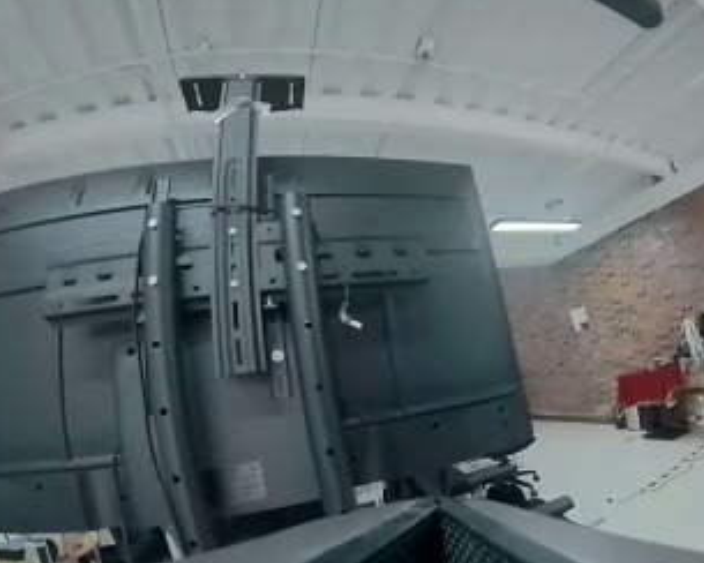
The spot at pixel <439, 317> and the spot at pixel <121, 354> differ in depth, and the closer of them is the spot at pixel <121, 354>.
Seen from the camera, of the spot at pixel <167, 437> and the spot at pixel <365, 361> the further one is the spot at pixel <365, 361>.
Seen from the camera, the spot at pixel <490, 453> lies at a depth of 54.7 cm.
The scene depth at the spot at pixel <151, 199> is 65.7 cm.
